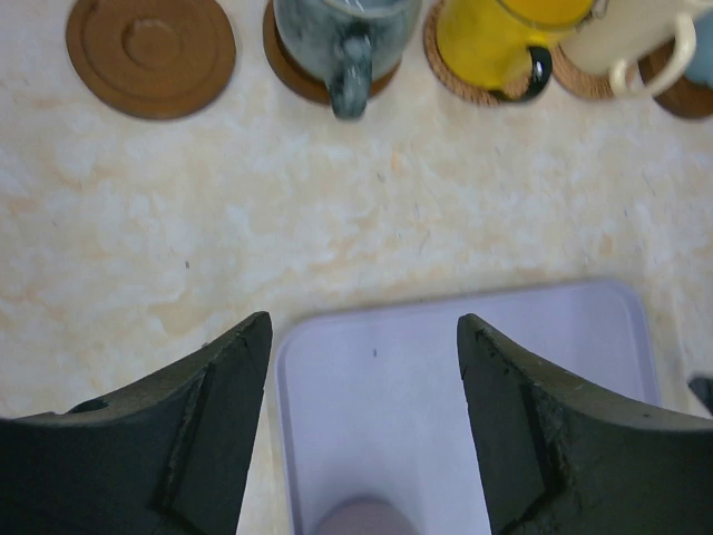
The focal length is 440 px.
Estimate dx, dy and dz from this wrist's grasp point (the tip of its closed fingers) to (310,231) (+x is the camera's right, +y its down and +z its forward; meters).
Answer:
(-0.039, -0.046, 0.172)

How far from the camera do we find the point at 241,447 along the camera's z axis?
11.5cm

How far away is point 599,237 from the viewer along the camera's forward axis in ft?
1.23

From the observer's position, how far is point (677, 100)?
0.40m

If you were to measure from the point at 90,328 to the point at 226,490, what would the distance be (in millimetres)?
231

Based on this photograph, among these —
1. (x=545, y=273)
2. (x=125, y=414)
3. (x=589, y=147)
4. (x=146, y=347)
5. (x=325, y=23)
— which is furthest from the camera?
(x=589, y=147)

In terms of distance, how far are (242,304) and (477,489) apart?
0.728 ft

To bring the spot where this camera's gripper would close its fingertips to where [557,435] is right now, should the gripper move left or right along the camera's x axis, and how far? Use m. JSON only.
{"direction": "right", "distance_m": 0.031}

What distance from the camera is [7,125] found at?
284mm

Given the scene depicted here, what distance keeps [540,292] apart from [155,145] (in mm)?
315

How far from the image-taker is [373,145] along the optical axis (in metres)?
0.34

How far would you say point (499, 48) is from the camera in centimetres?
30.0

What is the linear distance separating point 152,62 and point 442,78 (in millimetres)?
220

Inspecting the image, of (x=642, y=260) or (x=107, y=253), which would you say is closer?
(x=107, y=253)

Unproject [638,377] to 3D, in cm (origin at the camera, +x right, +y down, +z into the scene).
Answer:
(23.5, 9.2, 36.5)

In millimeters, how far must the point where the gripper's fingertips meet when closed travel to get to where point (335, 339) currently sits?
169

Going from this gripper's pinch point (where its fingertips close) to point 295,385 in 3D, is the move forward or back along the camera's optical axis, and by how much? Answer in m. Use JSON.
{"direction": "forward", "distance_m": 0.156}

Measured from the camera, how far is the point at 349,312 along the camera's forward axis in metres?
0.32

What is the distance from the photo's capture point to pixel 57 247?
0.28m

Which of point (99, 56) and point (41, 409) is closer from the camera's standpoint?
point (41, 409)

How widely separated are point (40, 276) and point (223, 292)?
0.12 metres

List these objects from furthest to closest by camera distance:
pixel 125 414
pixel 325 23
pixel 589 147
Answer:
pixel 589 147
pixel 325 23
pixel 125 414

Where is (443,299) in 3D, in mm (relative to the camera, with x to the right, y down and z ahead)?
(63, 24, 338)

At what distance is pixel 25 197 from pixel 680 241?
0.52 m

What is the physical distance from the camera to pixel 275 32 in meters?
0.32

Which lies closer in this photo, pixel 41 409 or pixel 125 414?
pixel 125 414

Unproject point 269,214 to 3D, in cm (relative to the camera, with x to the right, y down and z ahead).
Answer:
(-6.8, -3.9, 31.6)
